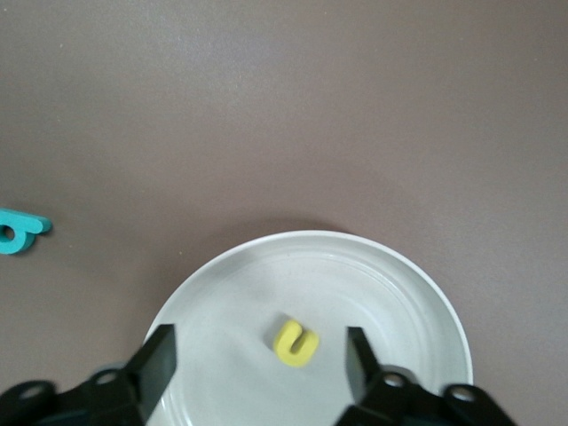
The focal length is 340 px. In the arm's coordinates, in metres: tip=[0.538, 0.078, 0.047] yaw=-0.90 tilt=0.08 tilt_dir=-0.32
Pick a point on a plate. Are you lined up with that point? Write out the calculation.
Plate: pixel (425, 293)
Where the gripper would land: (262, 305)
Error right in the picture ≈ 0.096 m
Error up in the picture ≈ 0.009 m
Picture right, in the arm's axes = (cos(yaw), sin(yaw)) = (cos(-0.90), sin(-0.90)) = (0.622, -0.783)
Picture up, in the arm's axes = (-sin(yaw), cos(yaw)) = (0.783, 0.622)
Move = error right × picture right + error up × picture up = 0.096 × (0.622, -0.783) + 0.009 × (0.783, 0.622) = (0.067, -0.070) m
Goal = tip + move = (0.538, 0.078) + (0.067, -0.070) = (0.605, 0.008) m
Distance to move = √(0.067² + (-0.070)²) = 0.097 m
Lined up (within 0.02 m)? 0.097 ≥ 0.02, so no
